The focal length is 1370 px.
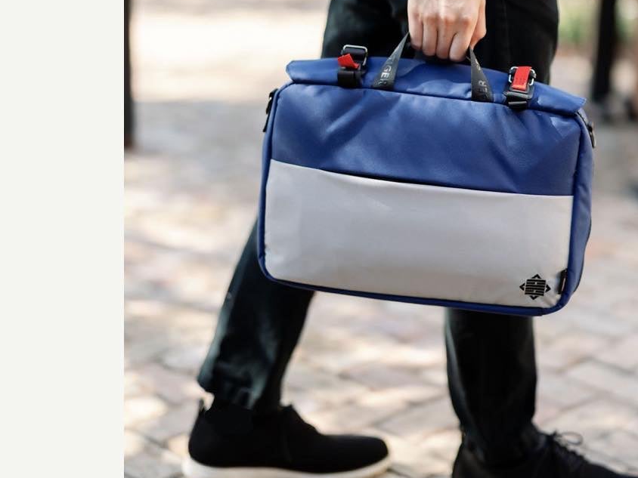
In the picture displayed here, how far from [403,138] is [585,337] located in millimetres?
1529

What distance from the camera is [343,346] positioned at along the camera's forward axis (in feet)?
10.3

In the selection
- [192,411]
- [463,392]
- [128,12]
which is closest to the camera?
[463,392]

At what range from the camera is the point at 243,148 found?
4.79 m

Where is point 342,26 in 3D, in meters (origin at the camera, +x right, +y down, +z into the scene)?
(0.04, -0.33, 2.10)

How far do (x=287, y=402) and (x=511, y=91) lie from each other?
1.05 m

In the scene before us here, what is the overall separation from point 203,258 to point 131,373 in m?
0.76

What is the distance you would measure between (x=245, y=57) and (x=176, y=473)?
395 cm

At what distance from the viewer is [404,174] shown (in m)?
1.80

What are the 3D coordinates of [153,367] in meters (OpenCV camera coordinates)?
(-0.36, 0.28, 3.02)

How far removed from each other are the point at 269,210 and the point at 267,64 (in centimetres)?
427

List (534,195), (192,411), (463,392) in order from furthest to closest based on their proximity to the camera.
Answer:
1. (192,411)
2. (463,392)
3. (534,195)

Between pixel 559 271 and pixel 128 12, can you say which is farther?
pixel 128 12

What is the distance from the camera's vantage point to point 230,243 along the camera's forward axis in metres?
3.84

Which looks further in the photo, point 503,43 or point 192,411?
point 192,411

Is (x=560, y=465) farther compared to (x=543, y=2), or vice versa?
(x=560, y=465)

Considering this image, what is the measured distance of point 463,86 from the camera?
1.82 meters

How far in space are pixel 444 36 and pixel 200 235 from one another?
212 centimetres

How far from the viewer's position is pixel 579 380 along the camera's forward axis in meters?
2.95

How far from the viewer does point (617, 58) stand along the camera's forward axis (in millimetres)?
6093

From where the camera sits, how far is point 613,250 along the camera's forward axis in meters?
3.81

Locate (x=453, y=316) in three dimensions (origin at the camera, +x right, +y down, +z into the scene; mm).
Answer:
(216, 125, 2205)

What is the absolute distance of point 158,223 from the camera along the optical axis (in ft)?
13.1
